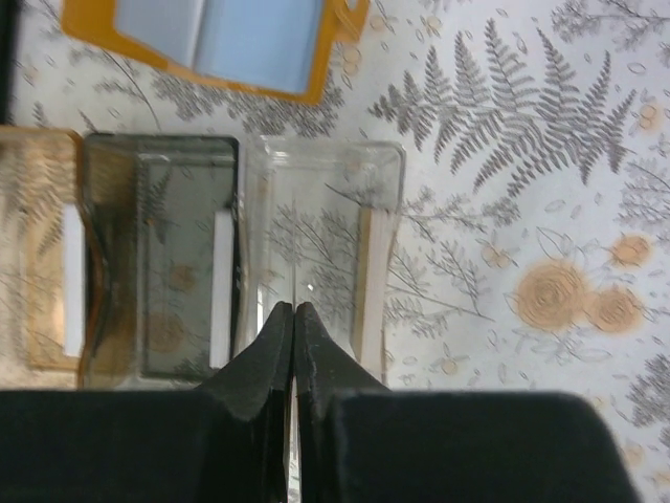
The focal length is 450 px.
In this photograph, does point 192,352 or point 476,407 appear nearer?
point 476,407

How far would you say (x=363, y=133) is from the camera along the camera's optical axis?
0.934 feet

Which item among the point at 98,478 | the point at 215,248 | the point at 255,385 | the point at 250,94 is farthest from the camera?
the point at 250,94

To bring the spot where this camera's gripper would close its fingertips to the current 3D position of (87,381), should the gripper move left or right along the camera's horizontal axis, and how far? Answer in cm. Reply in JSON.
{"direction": "left", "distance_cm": 12.6}

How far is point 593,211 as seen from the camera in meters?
0.295

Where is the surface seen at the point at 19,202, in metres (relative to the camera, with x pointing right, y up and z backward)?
(-0.210, 0.032, -0.282)

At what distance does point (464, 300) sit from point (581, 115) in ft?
0.435

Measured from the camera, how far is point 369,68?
28.1 cm

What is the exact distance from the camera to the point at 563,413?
0.033 m

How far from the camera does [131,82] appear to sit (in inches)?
10.87

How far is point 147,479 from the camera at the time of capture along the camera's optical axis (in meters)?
0.028

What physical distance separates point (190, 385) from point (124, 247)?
101mm

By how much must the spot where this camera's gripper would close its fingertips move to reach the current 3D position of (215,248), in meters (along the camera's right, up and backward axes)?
(-0.049, 0.021, -0.083)

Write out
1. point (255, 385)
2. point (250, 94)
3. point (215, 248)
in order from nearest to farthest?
point (255, 385) → point (215, 248) → point (250, 94)

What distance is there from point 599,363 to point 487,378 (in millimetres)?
72

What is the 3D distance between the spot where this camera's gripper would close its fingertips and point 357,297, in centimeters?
14.9

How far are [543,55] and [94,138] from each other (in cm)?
26.2

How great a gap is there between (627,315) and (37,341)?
0.390 metres

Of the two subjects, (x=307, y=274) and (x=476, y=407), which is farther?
(x=307, y=274)

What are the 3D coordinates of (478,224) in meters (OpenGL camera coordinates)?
(0.090, 0.017, -0.293)

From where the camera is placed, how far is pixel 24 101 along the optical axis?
275mm

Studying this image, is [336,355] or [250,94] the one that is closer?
[336,355]

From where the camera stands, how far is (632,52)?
0.285 metres

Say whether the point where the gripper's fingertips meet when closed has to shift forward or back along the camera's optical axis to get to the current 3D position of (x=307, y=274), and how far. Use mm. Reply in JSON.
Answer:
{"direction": "forward", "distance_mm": 144}

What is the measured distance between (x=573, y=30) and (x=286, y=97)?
176mm

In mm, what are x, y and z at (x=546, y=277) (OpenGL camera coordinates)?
(134, -16, -298)

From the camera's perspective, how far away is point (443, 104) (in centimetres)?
28.4
